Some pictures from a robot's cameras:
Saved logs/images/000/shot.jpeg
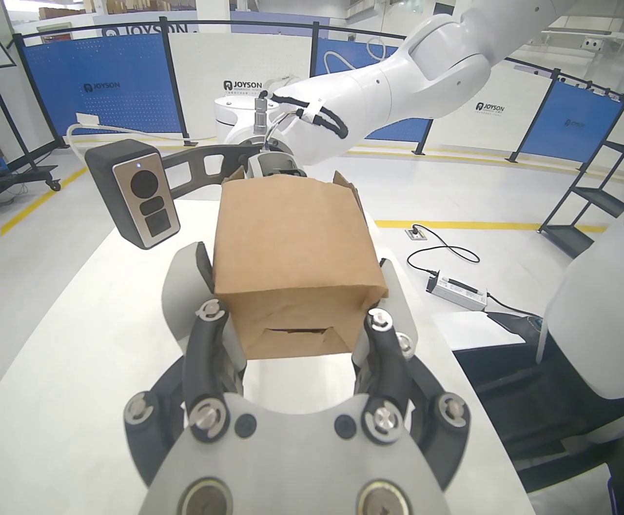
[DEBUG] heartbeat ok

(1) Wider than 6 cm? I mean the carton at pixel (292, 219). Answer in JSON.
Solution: {"estimate": true}
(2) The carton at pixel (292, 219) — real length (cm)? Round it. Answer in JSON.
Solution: {"estimate_cm": 11}
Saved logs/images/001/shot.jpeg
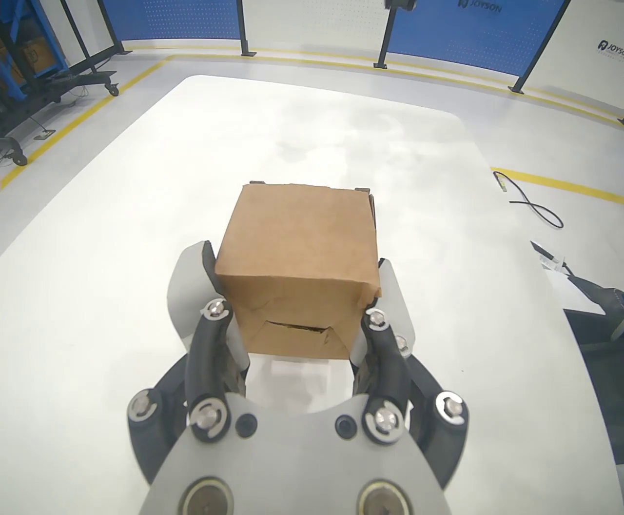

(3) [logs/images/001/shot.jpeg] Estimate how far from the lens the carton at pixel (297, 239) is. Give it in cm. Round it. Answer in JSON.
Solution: {"estimate_cm": 11}
